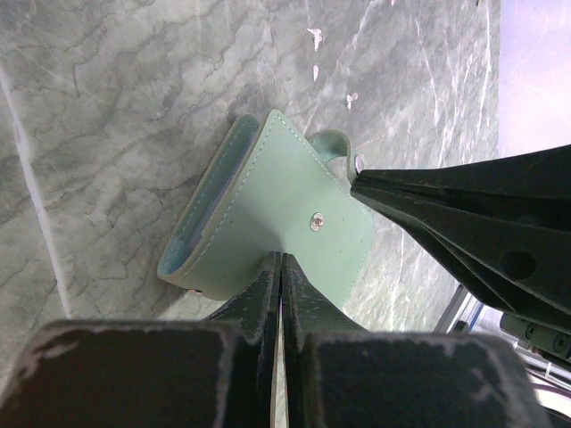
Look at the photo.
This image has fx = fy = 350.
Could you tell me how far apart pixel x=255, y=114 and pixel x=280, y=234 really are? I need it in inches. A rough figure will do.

Estimated: 2 in.

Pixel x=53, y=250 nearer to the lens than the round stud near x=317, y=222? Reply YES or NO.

YES

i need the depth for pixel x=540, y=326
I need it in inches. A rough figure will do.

It's 5 in away.

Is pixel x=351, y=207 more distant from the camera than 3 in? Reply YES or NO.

YES

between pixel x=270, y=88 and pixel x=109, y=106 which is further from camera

Pixel x=270, y=88 is the farther one.

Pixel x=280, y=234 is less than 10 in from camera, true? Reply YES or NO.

YES

